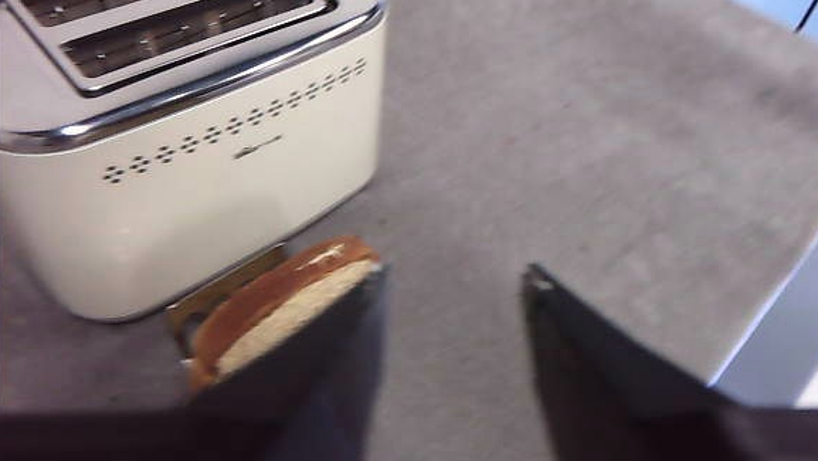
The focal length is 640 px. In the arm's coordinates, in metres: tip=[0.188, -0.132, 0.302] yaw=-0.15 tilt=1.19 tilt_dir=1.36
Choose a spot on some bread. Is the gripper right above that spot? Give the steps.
Bread: at (271, 308)
Where the gripper would land: below the picture
Gap right in the picture ≈ -0.066 m
Gap up in the picture ≈ 0.088 m
Picture right, in the arm's axes = (cos(yaw), sin(yaw)) = (cos(-0.15), sin(-0.15)) = (0.989, -0.149)
Picture up, in the arm's axes = (-sin(yaw), cos(yaw)) = (0.149, 0.989)
Move = gap right × picture right + gap up × picture up = -0.066 × (0.989, -0.149) + 0.088 × (0.149, 0.989) = (-0.052, 0.097) m
New position = tip + move = (0.188, -0.132) + (-0.052, 0.097) = (0.136, -0.035) m
Length of the move = √((-0.052)² + 0.097²) = 0.110 m
Lined up (within 0.02 m)? 0.110 ≥ 0.02, so no
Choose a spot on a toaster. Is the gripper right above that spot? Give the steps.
Toaster: at (189, 77)
Where the gripper would land: below the picture
Gap right in the picture ≈ -0.127 m
Gap up in the picture ≈ 0.196 m
Picture right, in the arm's axes = (cos(yaw), sin(yaw)) = (cos(-0.15), sin(-0.15)) = (0.989, -0.149)
Picture up, in the arm's axes = (-sin(yaw), cos(yaw)) = (0.149, 0.989)
Move = gap right × picture right + gap up × picture up = -0.127 × (0.989, -0.149) + 0.196 × (0.149, 0.989) = (-0.096, 0.213) m
New position = tip + move = (0.188, -0.132) + (-0.096, 0.213) = (0.092, 0.081) m
Length of the move = √((-0.096)² + 0.213²) = 0.234 m
Lined up (within 0.02 m)? 0.234 ≥ 0.02, so no
